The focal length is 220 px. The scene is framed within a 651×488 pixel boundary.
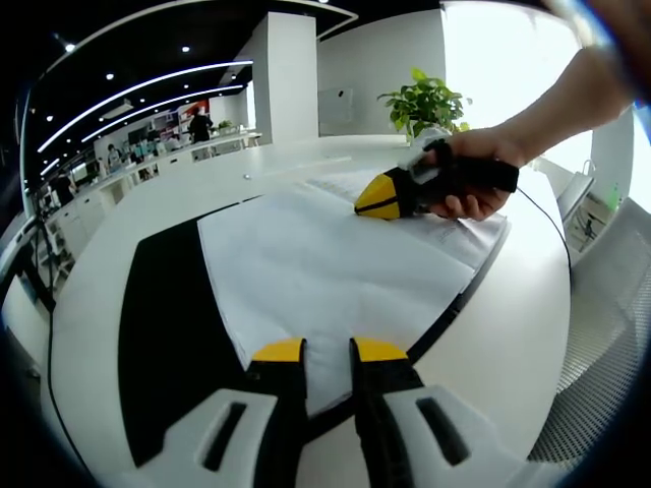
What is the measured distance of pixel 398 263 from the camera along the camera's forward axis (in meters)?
0.172

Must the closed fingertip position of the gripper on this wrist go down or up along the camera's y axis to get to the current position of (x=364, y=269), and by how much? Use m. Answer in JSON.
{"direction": "up", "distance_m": 0.037}

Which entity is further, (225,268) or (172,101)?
(172,101)

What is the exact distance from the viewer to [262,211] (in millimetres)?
275

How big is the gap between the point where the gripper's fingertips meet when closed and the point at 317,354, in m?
0.012

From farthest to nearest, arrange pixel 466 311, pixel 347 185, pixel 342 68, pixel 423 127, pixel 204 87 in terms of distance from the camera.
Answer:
pixel 204 87 → pixel 342 68 → pixel 423 127 → pixel 347 185 → pixel 466 311

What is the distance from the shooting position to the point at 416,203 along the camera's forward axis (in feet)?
0.725

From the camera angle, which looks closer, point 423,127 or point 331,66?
point 423,127

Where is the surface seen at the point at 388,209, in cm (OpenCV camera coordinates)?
(6.5, -3.6, 22.4)

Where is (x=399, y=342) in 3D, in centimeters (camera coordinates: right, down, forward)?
(4.4, 6.1, 11.7)

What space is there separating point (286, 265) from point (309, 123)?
3.060m

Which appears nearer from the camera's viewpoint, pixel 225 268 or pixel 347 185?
pixel 225 268

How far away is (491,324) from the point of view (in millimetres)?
119

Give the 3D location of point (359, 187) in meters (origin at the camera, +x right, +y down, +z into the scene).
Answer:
(0.048, -0.086, 0.319)

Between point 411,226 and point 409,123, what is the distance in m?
0.714

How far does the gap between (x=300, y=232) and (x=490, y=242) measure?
0.706 ft

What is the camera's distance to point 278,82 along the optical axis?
6.971ft

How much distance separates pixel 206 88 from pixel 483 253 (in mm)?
7242

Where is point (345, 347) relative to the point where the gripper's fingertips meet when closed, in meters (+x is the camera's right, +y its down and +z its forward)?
(0.007, 0.004, 0.002)

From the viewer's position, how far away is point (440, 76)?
1642mm

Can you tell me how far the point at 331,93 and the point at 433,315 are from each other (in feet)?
12.262

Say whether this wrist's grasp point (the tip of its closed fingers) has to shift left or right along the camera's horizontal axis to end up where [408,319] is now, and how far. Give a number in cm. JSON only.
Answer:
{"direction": "right", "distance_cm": 5.0}

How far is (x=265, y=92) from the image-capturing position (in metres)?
2.185

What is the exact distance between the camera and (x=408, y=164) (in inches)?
8.03

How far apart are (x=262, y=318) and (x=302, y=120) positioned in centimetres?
305.4

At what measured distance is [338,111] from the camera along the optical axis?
2958mm

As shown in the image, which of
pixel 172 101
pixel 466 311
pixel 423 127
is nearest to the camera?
pixel 466 311
